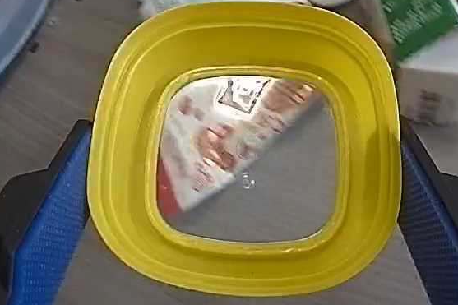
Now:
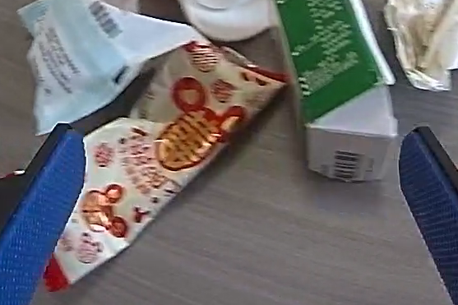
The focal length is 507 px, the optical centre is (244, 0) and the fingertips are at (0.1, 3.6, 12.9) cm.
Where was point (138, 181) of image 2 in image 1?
[246, 121]
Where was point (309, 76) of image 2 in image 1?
[400, 25]
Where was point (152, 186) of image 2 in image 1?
[259, 124]
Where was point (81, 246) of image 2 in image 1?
[195, 174]
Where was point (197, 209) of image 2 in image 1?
[300, 145]
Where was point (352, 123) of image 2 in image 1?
[437, 63]
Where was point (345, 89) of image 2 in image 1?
[432, 34]
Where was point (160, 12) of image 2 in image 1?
out of view
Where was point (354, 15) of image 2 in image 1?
out of view
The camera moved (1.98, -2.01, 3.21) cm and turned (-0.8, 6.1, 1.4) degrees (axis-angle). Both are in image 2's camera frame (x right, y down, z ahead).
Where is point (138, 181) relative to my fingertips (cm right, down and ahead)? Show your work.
Same point in image 1: (246, 121)
Lens distortion: too large to triangulate
Depth by eye ≈ 18.3 cm
Right of the camera ≈ -4.1 cm
Down from the camera ≈ 6.9 cm
Offset = (right, down, depth) − fingertips = (-4.1, 6.9, 18.3) − (0.1, 3.6, 12.9) = (-4.2, 3.3, 5.4) cm
Is that point where the fingertips would close? no
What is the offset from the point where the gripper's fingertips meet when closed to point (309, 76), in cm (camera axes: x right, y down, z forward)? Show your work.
Same point in image 1: (400, 25)
Lens distortion: small
Without the rotation = (400, 25) rotated by (0.8, -6.1, -1.4) degrees = (343, 14)
Shift in y = 14 − 76 = -62 px
Pixels from centre = 14 − 0 = 14 px
Depth = (focal length × move down − pixels from centre × move ahead) ÷ shift = (507 × (-2.01) − 14 × 3.21) ÷ (-62) = (-1019.07 − 44.94) ÷ (-62) = -1064.01 ÷ (-62) = 17.2 cm
Right of the camera = (x − centre x) × depth ÷ focal length = (309 − 244) × 17.2 ÷ 507 = 2.2 cm
Down from the camera = (y − centre y) × depth ÷ focal length = (76 − 0) × 17.2 ÷ 507 = 2.6 cm
Offset = (right, down, depth) − fingertips = (2.2, 2.6, 17.2) − (0.1, 3.6, 12.9) = (2.1, -1.0, 4.3) cm
Is that point where the fingertips would close? no
